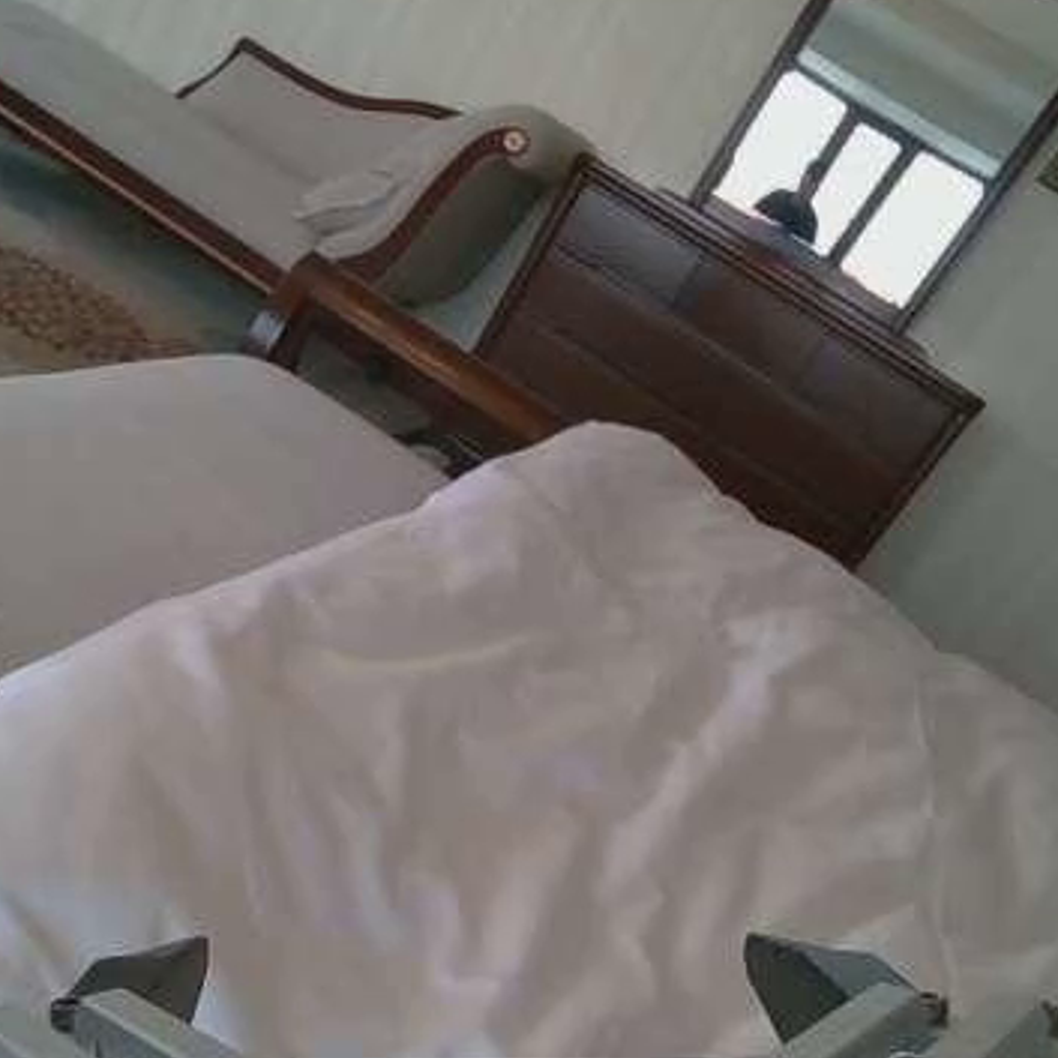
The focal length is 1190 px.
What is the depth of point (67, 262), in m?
2.954
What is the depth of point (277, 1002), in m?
0.424
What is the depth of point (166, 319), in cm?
297.1
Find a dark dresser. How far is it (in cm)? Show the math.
Pixel: (654, 316)
Edge pixels: (530, 258), (930, 470)
Apparent size = √((930 − 530)² + (470 − 258)²) = 453 px
True size ≈ 110.7 cm
Depth = focal length × true size / apparent size = 1190 × 110.7 / 453 = 290.8 cm
